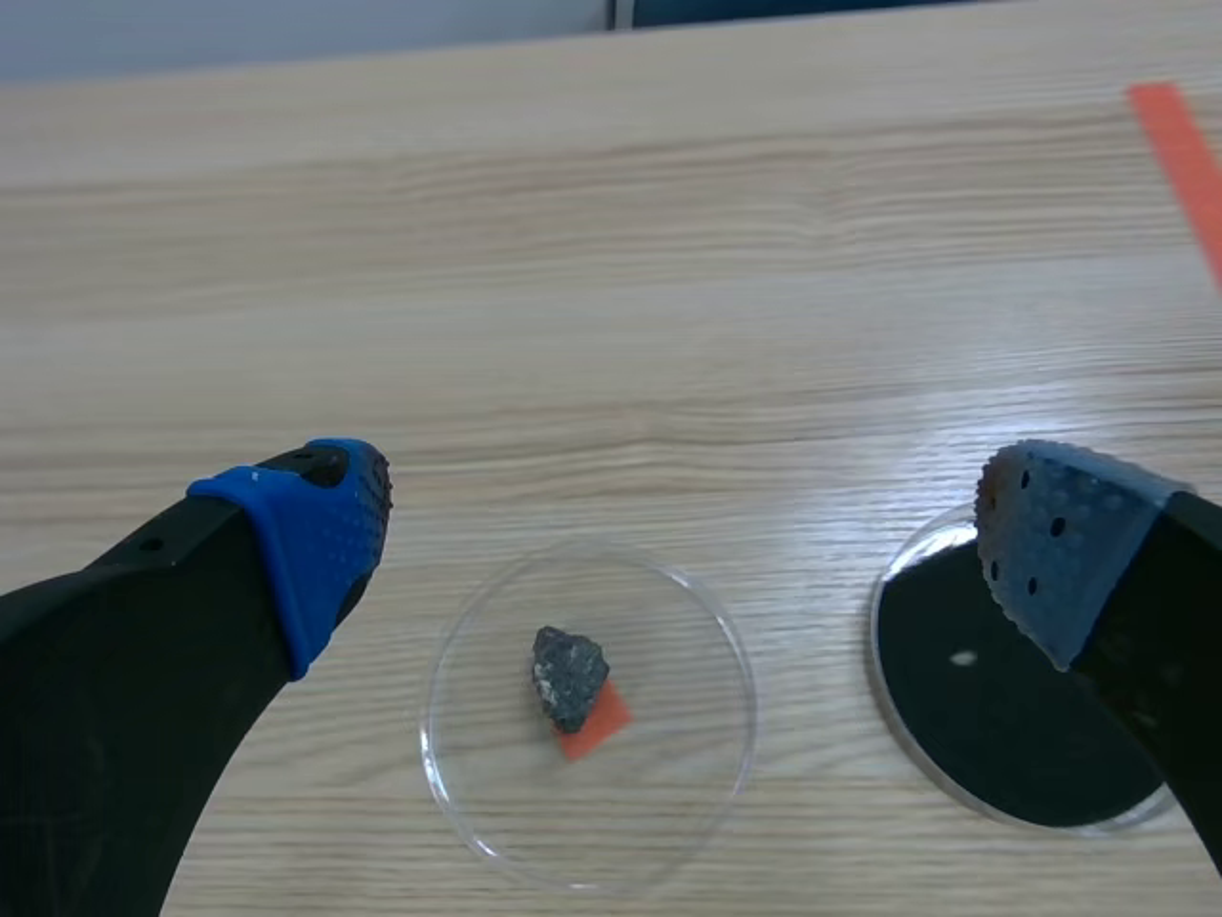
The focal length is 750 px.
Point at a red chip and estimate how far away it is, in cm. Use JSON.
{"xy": [598, 726], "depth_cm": 20.9}
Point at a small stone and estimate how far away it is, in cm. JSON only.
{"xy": [568, 675], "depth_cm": 19.8}
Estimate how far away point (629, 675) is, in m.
0.215
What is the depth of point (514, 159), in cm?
31.6
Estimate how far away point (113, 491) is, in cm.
25.7
